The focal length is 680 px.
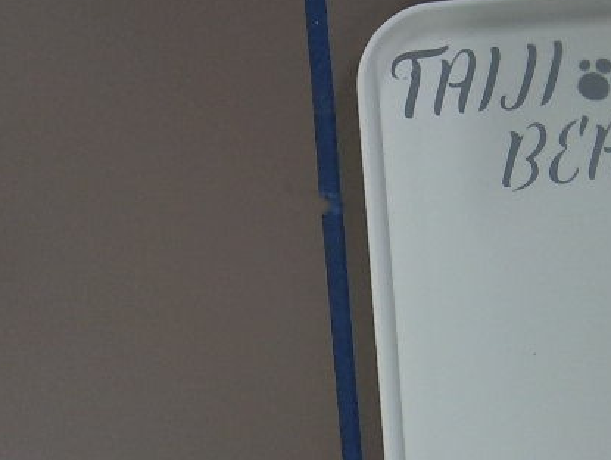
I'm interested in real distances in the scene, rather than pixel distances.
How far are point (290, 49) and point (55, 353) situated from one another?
18.6cm

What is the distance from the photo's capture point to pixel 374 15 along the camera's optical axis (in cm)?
32.8

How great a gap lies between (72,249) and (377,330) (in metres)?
0.15

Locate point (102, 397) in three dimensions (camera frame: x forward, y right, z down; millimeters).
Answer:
(330, -101, 83)

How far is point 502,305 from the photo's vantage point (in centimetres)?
33.0

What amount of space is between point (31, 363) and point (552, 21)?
0.969 ft

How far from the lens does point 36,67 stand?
1.069 ft

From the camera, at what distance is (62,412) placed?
33.0 centimetres

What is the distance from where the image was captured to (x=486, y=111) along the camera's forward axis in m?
0.33

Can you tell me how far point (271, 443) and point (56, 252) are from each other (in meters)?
0.14

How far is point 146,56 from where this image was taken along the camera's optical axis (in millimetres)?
327

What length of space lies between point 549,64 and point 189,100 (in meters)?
0.17

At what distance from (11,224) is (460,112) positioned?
221 mm

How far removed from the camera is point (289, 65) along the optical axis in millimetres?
328

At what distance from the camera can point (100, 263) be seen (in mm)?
328

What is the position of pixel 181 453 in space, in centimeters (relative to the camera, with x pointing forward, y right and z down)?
(33.1, -6.1, 11.1)

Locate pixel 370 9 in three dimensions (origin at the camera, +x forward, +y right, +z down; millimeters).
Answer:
(328, 30, -102)

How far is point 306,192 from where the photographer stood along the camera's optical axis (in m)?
0.33
